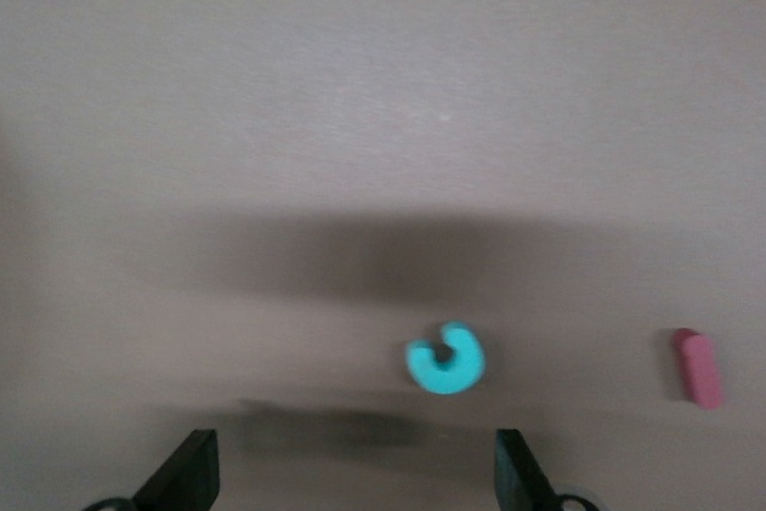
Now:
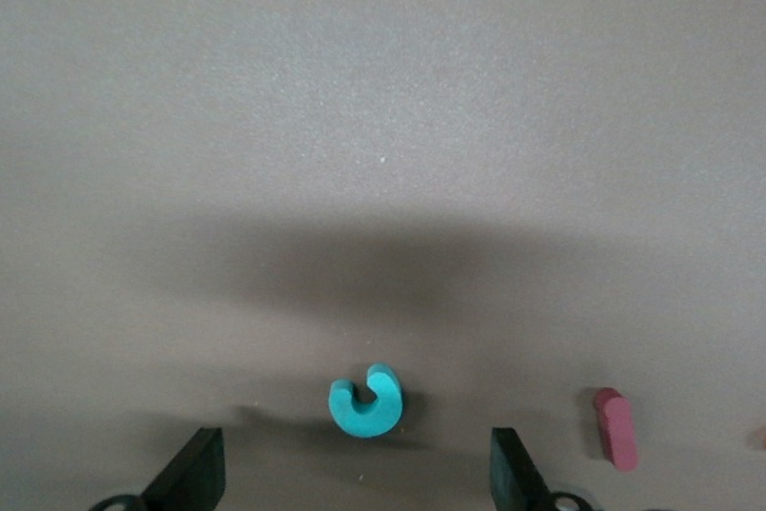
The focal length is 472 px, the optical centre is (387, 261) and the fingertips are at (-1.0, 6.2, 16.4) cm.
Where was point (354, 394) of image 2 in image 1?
[433, 352]
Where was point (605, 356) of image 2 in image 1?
[678, 300]
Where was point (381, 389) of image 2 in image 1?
[459, 344]
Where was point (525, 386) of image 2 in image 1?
[600, 334]
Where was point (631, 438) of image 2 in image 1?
[714, 376]
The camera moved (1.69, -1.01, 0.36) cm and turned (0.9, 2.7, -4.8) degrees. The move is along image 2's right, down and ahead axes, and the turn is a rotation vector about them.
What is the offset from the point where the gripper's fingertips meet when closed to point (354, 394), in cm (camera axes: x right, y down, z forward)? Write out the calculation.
In image 1: (433, 352)
Lens distortion: small
Corrected for the turn = (433, 352) rotated by (-0.9, -2.7, 4.8) degrees = (403, 362)
Shift in x = 403 − 354 = 49 px
Pixels from centre = 403 − 387 = 16 px
Depth = (focal length × move right − pixels from centre × move ahead) / shift = (472 × 1.69 − 16 × 0.36) / 49 = (797.68 − 5.76) / 49 = 791.92 / 49 = 16.2 cm
Right of the camera = (x − centre x) × depth / focal length = (354 − 387) × 16.2 / 472 = -1.1 cm
Down from the camera = (y − centre y) × depth / focal length = (394 − 261) × 16.2 / 472 = 4.6 cm
From the fingertips = (right, down, depth) − fingertips = (-1.1, 4.6, 16.2) − (-1.0, 6.2, 16.4) = (-0.1, -1.6, -0.2) cm
If I closed now, would that point be between the fingertips? maybe
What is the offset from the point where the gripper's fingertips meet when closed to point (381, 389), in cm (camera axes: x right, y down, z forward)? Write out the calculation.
In image 1: (459, 344)
Lens distortion: small
Corrected for the turn = (459, 344) rotated by (-0.9, -2.7, 4.8) degrees = (429, 356)
Shift in x = 429 − 381 = 48 px
Pixels from centre = 429 − 387 = 42 px
Depth = (focal length × move right − pixels from centre × move ahead) / shift = (472 × 1.69 − 42 × 0.36) / 48 = (797.68 − 15.12) / 48 = 782.56 / 48 = 16.3 cm
Right of the camera = (x − centre x) × depth / focal length = (381 − 387) × 16.3 / 472 = -0.2 cm
Down from the camera = (y − centre y) × depth / focal length = (389 − 261) × 16.3 / 472 = 4.4 cm
From the fingertips = (right, down, depth) − fingertips = (-0.2, 4.4, 16.3) − (-1.0, 6.2, 16.4) = (0.8, -1.8, -0.1) cm
If I closed now, would that point be between the fingertips? maybe
